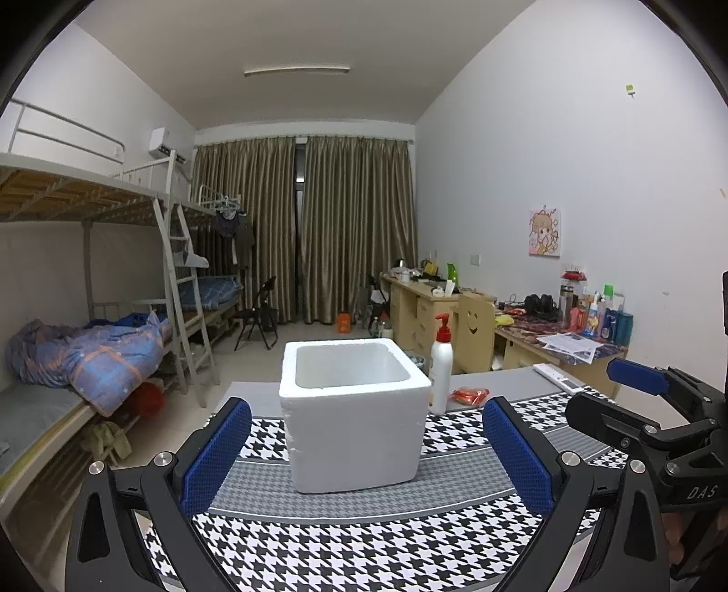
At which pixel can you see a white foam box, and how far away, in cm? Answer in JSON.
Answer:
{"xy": [353, 410], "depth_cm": 29.9}

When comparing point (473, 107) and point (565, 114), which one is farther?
point (473, 107)

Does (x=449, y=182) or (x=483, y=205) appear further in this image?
(x=449, y=182)

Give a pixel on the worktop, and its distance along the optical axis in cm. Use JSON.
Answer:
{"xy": [255, 392], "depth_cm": 58.8}

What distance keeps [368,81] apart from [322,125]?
3.855 feet

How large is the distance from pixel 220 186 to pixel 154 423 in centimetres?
335.8

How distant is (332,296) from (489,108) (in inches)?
121.76

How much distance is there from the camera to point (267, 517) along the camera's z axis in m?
0.268

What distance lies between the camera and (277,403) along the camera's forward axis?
55.2 cm

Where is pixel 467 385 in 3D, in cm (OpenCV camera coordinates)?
(24.9, 16.8, 64.4)

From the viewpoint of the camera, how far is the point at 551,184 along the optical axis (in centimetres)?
133.4

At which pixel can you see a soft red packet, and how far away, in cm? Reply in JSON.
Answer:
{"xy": [471, 394], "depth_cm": 55.5}

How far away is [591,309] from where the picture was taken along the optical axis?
1.064 m

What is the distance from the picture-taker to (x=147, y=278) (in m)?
2.489

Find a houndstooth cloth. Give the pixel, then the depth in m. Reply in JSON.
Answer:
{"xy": [364, 547], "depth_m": 0.238}

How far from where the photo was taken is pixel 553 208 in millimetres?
1364

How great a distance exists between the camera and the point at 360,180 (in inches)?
144.80

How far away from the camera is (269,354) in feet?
9.103

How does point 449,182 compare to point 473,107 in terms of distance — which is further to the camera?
point 449,182

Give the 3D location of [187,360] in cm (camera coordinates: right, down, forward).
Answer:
(-121.8, 29.5, 161.1)

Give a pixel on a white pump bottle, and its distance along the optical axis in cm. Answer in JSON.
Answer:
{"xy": [440, 364], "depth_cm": 49.9}

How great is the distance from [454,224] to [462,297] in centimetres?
161.4
